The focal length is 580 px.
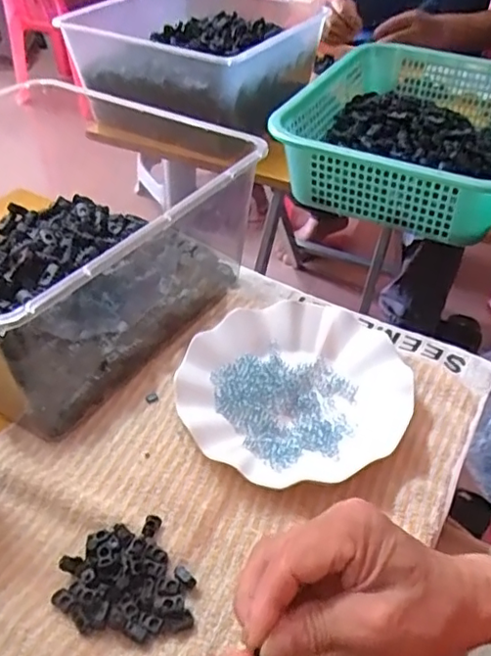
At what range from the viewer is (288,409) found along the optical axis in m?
0.465

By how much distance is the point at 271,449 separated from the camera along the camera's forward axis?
0.428 m

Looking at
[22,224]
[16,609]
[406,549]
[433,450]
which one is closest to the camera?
[406,549]

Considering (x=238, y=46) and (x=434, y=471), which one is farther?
(x=238, y=46)

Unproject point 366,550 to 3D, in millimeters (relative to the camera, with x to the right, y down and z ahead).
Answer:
(60, 111, 290)

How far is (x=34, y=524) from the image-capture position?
40.4cm

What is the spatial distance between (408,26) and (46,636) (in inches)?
44.43

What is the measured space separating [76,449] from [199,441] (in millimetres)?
96

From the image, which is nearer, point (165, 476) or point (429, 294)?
point (165, 476)

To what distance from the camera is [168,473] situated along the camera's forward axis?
432 mm

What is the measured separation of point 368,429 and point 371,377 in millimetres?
56

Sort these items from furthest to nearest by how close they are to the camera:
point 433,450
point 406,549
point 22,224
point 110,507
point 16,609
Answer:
1. point 22,224
2. point 433,450
3. point 110,507
4. point 16,609
5. point 406,549

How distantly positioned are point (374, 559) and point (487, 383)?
263 millimetres

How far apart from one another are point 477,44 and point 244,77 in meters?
0.815

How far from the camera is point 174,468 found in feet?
1.426

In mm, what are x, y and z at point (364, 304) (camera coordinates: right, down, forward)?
(291, -56, 1417)

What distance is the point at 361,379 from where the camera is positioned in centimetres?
48.5

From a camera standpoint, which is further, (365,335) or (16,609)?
(365,335)

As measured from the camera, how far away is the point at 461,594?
11.18 inches

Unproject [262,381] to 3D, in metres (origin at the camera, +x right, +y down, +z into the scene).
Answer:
(0.014, 0.044, 0.482)

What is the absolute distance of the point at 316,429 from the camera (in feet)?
1.471

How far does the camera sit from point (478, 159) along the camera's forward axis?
0.742 metres

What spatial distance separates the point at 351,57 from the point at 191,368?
2.067ft
